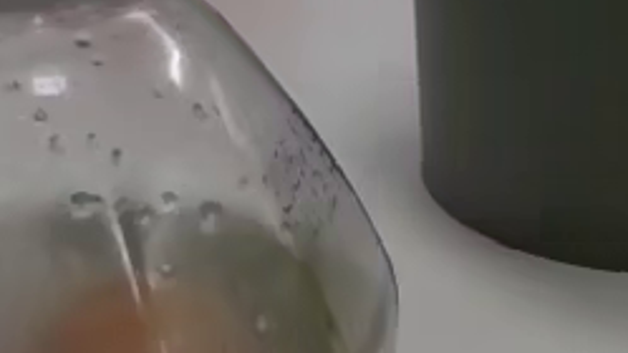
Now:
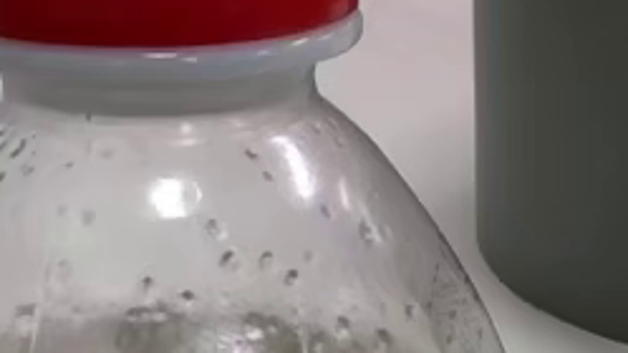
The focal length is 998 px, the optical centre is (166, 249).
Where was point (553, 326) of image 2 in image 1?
[493, 250]
